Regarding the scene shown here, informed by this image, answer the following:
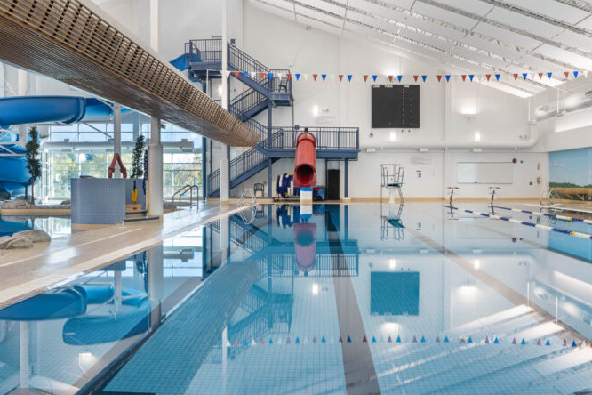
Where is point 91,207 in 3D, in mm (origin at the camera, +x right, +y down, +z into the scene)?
(-3961, 183, 8526)

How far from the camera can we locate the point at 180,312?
3189 mm

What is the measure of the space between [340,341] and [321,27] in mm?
16270

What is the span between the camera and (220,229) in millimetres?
7811

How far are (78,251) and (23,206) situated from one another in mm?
9364

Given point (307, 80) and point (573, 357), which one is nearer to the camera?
point (573, 357)

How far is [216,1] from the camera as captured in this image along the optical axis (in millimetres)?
17496

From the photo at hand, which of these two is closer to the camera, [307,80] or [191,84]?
[191,84]

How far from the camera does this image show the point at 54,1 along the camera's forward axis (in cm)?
392

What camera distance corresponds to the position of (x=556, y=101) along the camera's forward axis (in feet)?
44.7

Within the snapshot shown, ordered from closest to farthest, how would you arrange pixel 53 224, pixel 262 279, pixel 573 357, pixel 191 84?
pixel 573 357 < pixel 262 279 < pixel 191 84 < pixel 53 224

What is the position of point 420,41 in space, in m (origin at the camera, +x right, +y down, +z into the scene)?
(4.25, -5.29, 13.79)

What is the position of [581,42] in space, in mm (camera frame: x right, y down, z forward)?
(7045, -3819, 9756)

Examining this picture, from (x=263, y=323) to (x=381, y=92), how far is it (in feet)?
50.4

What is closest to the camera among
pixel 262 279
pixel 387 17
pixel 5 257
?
pixel 262 279

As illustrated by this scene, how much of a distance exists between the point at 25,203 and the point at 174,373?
13.5m

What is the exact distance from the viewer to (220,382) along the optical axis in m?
2.07

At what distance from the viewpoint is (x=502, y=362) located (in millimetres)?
2207

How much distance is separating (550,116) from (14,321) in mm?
16331

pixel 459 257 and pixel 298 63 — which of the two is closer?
pixel 459 257

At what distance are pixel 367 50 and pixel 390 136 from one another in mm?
3724

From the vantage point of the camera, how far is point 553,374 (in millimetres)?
2062

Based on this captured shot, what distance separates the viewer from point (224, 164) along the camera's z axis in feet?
47.7
